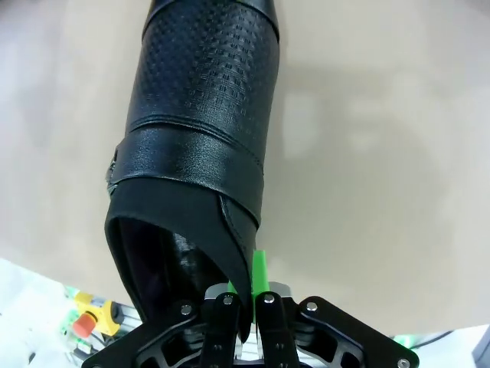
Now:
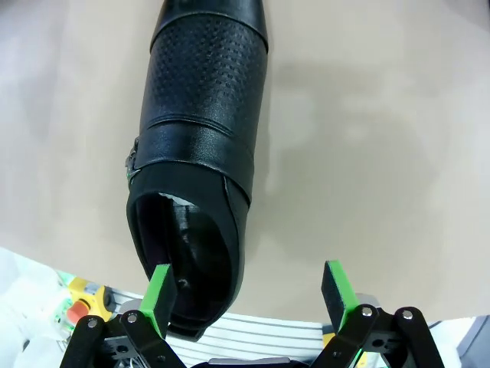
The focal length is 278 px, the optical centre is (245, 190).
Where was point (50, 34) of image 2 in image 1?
[47, 37]
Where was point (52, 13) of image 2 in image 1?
[48, 15]
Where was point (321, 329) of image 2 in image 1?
hidden
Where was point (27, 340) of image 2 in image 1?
[33, 352]
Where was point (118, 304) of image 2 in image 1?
[126, 316]
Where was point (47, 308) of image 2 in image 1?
[53, 320]
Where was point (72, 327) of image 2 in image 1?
[79, 339]
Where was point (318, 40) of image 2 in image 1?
[328, 29]
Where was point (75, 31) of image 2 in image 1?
[71, 32]
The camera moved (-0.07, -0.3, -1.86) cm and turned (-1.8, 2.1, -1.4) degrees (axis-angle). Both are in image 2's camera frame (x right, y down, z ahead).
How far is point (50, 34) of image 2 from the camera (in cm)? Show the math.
Same point in image 1: (47, 37)
Lens distortion: too large to triangulate
Estimated depth: about 19.8 cm
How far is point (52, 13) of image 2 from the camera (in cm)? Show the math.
Same point in image 1: (48, 15)
Lens distortion: too large to triangulate
Estimated depth: about 18.9 cm
